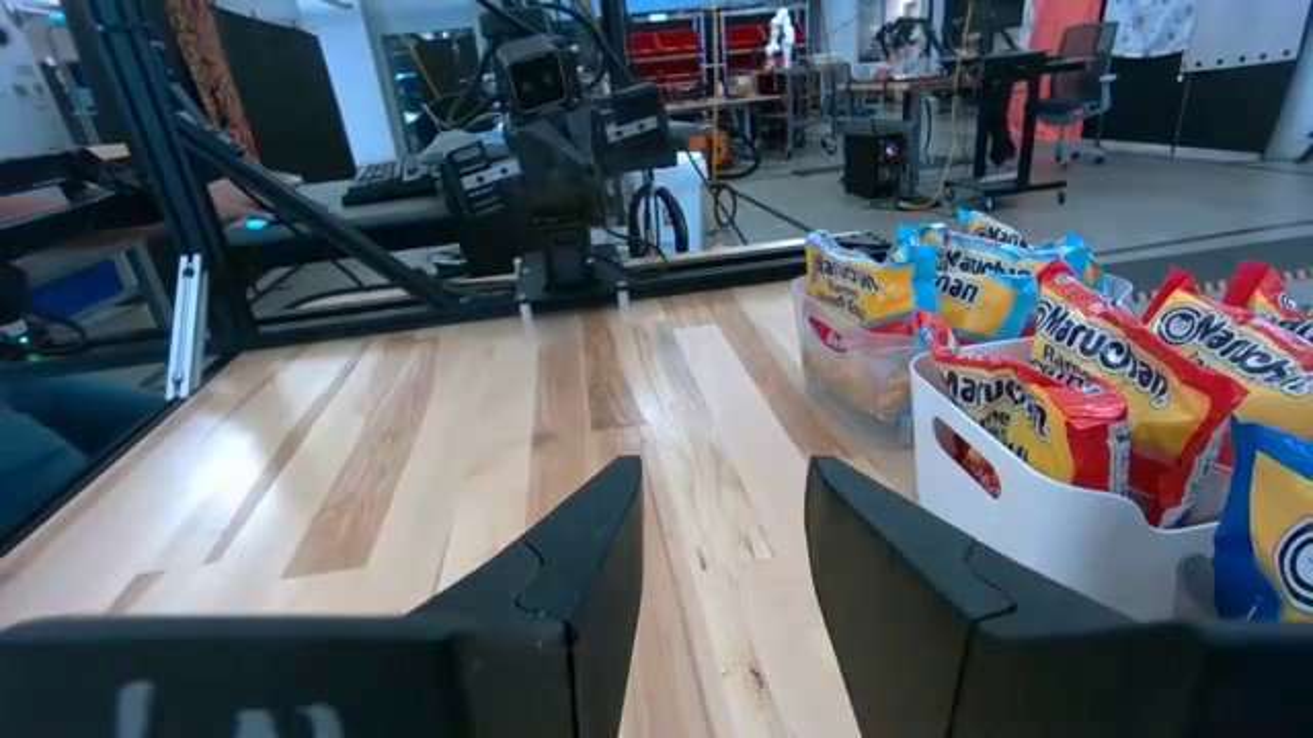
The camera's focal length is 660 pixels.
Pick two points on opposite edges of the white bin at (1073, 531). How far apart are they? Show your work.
Physical span ≈ 12.6 cm
Opposite edges: (913, 424), (1175, 578)
Span in pixels = sqrt((1175 - 913)^2 + (578 - 424)^2) = 304 px
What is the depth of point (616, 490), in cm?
9.0
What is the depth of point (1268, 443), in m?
0.190
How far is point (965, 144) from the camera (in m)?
4.016
